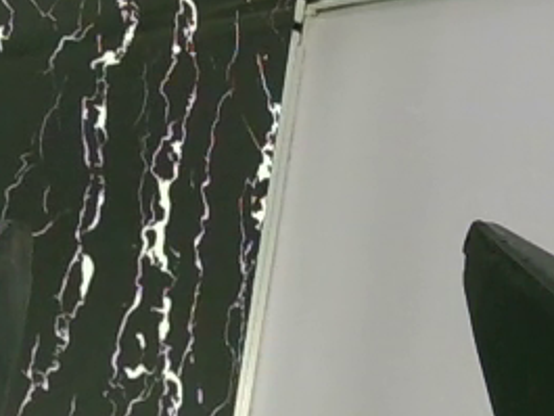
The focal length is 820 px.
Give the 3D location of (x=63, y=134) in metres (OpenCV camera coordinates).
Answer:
(-0.134, -0.046, 0.509)

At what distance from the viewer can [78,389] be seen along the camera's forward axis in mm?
527

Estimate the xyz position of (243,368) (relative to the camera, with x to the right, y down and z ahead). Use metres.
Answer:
(-0.026, 0.120, 0.631)

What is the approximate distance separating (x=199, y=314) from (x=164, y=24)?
208mm

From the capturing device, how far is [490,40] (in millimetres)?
591

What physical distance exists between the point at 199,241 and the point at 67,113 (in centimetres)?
14.0

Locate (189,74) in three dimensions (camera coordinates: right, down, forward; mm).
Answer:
(-63, -96, 579)

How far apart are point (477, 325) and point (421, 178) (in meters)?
0.476

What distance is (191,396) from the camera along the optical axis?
0.593m

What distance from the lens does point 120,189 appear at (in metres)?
0.542

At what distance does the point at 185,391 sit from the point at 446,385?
180mm

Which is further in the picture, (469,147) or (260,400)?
(260,400)

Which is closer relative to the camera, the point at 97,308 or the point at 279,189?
the point at 97,308

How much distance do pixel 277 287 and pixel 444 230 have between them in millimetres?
142

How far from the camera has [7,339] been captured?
0.134m

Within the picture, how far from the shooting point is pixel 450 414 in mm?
563

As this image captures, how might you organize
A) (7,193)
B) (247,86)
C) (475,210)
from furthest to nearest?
1. (247,86)
2. (475,210)
3. (7,193)

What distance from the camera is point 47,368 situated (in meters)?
0.510

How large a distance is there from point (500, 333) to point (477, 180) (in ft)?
1.525

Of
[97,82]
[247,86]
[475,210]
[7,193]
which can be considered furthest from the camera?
[247,86]

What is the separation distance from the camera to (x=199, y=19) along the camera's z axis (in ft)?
1.918

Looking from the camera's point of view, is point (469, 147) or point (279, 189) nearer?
point (469, 147)

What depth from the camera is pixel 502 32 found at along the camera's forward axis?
0.586 meters
